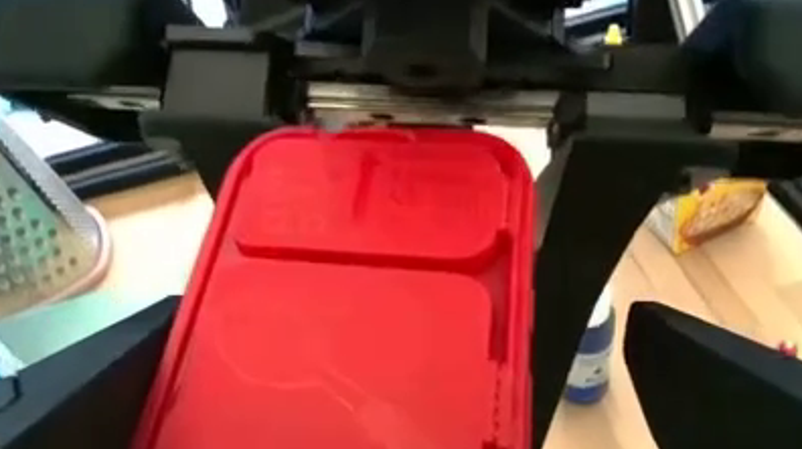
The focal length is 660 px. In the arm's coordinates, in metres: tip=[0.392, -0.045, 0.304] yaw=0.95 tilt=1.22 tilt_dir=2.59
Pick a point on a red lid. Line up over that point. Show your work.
Red lid: pixel (335, 431)
Going straight down, the gripper lands at: (408, 326)
Gap right in the picture ≈ -0.008 m
Gap up in the picture ≈ -0.028 m
Picture right, in the arm's axes = (cos(yaw), sin(yaw)) = (cos(0.95), sin(0.95)) = (0.582, 0.813)
Picture up, in the arm's axes = (-sin(yaw), cos(yaw)) = (-0.813, 0.582)
Move = gap right · picture right + gap up · picture up = -0.008 · (0.582, 0.813) + (-0.028) · (-0.813, 0.582) = (0.018, -0.023) m
Target = tip + move = (0.392, -0.045) + (0.018, -0.023) = (0.410, -0.068) m
Length of the move = √(0.018² + (-0.023)²) = 0.029 m
Lined up to begin with (within 0.02 m)? 0.029 ≥ 0.02, so no
